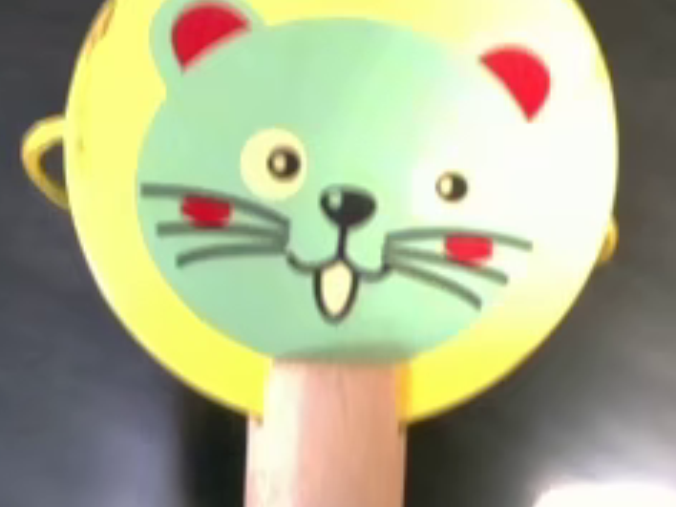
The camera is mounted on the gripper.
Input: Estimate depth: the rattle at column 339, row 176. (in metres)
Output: approx. 0.078 m
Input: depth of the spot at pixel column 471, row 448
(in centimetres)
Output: approx. 14.0 cm
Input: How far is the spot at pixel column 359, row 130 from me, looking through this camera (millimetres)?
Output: approx. 78 mm
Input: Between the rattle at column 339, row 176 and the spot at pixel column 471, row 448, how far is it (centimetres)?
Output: approx. 7.4 cm
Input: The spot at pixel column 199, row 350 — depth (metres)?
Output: approx. 0.082 m
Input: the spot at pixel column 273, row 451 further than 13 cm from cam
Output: no
